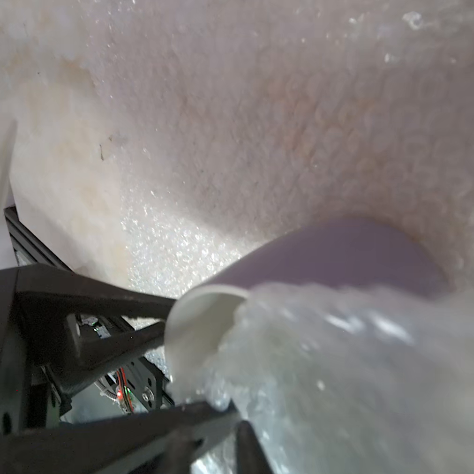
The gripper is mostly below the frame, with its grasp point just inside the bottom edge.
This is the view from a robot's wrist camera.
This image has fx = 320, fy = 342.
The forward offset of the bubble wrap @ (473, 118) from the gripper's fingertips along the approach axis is 2in.
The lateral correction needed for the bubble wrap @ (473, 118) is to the right.
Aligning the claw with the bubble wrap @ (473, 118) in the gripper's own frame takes 3in right and 3in up.
